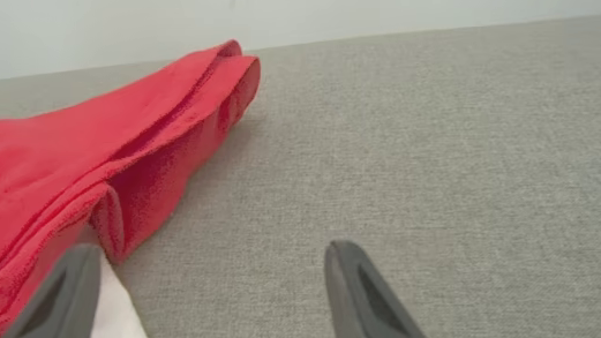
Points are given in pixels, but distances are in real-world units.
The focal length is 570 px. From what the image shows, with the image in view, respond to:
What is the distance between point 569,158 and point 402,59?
149 millimetres

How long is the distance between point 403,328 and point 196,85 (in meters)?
0.193

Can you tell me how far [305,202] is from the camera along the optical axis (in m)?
0.245

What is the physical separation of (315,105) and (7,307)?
20.8 cm

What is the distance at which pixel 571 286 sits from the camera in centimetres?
19.5

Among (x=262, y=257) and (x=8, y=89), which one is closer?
(x=262, y=257)

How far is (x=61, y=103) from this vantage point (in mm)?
365

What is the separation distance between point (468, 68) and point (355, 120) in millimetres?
90

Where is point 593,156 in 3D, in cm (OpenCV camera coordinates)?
(12.5, -0.4, 25.6)

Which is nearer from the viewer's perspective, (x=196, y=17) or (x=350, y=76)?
(x=350, y=76)

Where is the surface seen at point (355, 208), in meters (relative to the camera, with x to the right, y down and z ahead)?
(0.023, 0.017, 0.238)

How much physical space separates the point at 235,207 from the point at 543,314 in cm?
12.7

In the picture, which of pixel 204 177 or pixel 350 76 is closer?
pixel 204 177

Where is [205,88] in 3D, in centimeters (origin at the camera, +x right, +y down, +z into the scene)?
(-4.4, -3.7, 26.5)

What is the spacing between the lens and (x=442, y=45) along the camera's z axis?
1.306 feet

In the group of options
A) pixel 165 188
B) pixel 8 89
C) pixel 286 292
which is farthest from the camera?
pixel 8 89

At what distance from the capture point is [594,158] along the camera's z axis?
254 millimetres

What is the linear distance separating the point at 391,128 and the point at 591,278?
4.87 inches

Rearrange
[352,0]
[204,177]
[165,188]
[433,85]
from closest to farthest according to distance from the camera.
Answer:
[165,188]
[204,177]
[433,85]
[352,0]

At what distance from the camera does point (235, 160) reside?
278mm

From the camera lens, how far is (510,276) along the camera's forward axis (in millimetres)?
201

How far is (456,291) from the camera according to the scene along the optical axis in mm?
196

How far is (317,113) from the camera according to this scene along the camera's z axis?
0.316 m
